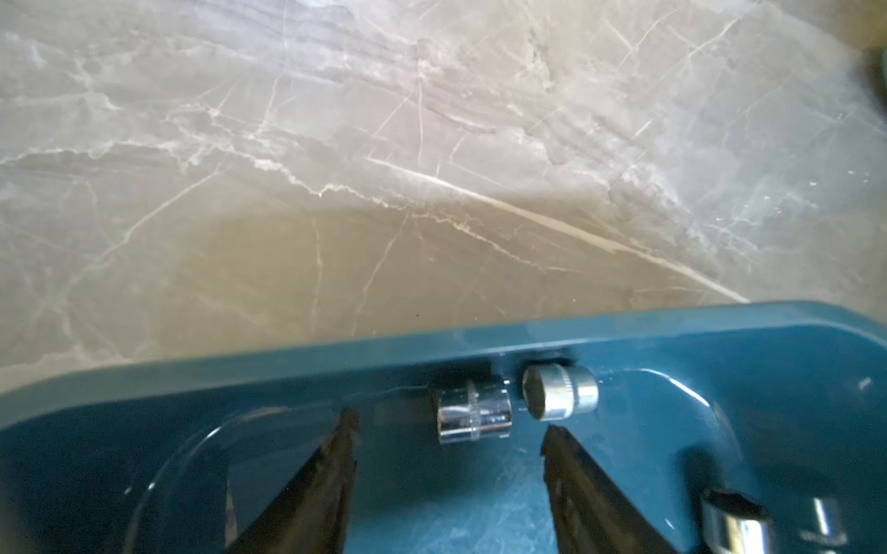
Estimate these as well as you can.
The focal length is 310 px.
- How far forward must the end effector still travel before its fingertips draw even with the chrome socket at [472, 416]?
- Approximately 0.9 centimetres.
